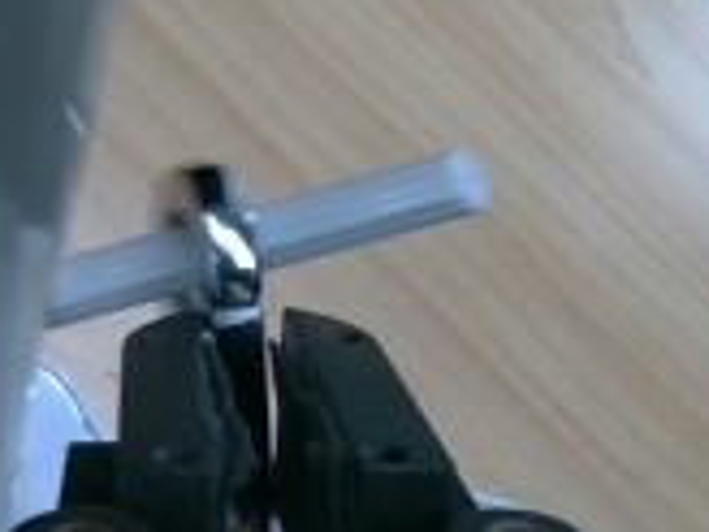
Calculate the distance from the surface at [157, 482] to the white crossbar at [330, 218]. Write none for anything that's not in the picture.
About 1.2 inches
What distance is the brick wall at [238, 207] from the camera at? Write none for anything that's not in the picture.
none
